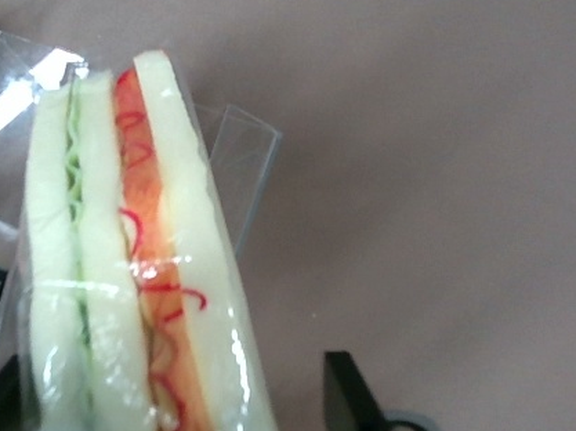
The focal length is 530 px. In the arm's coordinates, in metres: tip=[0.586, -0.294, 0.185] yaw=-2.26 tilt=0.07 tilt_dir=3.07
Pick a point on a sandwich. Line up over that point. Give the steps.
Sandwich: at (156, 420)
Where the gripper would land: (186, 361)
Offset right in the image ≈ -0.005 m
Offset up in the image ≈ 0.008 m (measured parallel to the ground, though from here the point appears below the landing spot)
Image right, in the arm's axes = (cos(yaw), sin(yaw)) = (cos(-2.26), sin(-2.26)) = (-0.636, -0.772)
Image up, in the arm's axes = (-sin(yaw), cos(yaw)) = (0.772, -0.636)
Move = offset right · image right + offset up · image up = -0.005 · (-0.636, -0.772) + 0.008 · (0.772, -0.636) = (0.009, -0.001) m
Target = tip + move = (0.586, -0.294) + (0.009, -0.001) = (0.595, -0.295) m
Distance to move = √(0.009² + (-0.001)²) = 0.009 m
Lined up before moving (within 0.02 m)? 0.009 < 0.02, so yes
